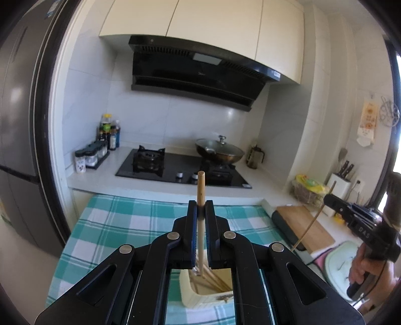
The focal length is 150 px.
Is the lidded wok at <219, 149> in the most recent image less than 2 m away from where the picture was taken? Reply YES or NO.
YES.

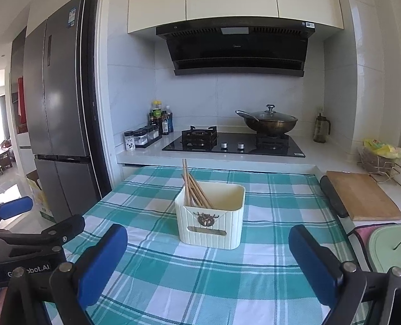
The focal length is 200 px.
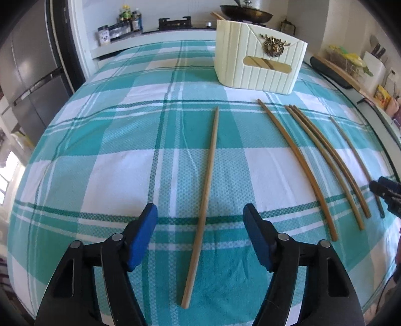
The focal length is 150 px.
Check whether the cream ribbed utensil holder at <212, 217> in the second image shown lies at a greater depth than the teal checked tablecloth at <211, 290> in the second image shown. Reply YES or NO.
YES.

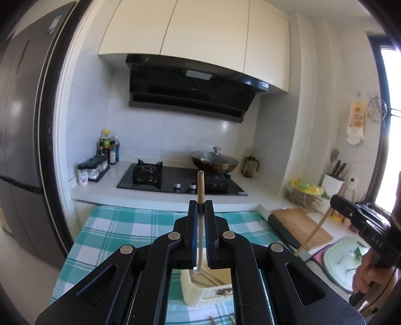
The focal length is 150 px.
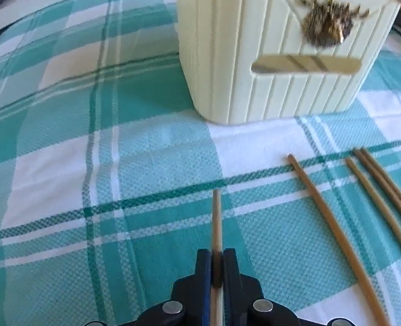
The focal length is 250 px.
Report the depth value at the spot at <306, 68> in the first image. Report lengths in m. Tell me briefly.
It's roughly 0.691 m from the lens.

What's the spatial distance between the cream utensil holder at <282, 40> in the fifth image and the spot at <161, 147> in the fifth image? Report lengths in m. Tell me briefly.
Around 0.116 m, point to point.

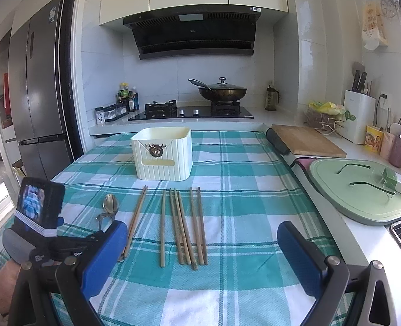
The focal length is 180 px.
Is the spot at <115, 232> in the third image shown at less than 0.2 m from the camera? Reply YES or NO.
YES.

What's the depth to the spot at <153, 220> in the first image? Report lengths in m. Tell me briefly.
0.559 m from the camera.

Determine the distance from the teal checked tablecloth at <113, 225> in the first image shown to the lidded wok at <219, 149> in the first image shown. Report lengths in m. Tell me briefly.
Best guess: 0.662 m.

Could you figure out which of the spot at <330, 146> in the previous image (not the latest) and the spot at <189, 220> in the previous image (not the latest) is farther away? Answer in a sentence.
The more distant is the spot at <330, 146> in the previous image (not the latest).

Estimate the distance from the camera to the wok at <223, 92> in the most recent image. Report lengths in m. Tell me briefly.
1.011 m.

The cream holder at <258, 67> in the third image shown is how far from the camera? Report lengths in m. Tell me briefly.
About 0.215 m from the camera.

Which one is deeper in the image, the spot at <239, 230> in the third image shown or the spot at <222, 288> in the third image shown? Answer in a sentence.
That would be the spot at <239, 230> in the third image shown.

